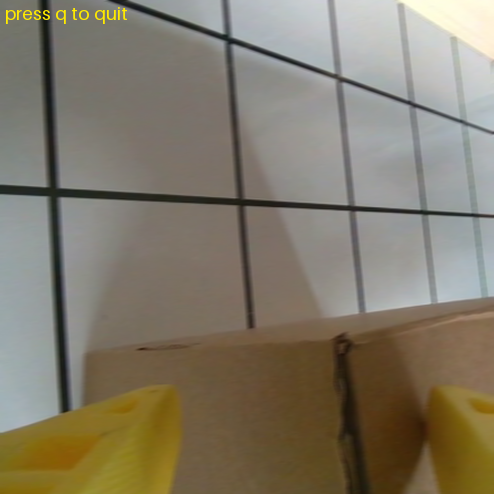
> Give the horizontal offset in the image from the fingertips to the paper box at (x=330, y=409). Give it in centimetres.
right: 0.5
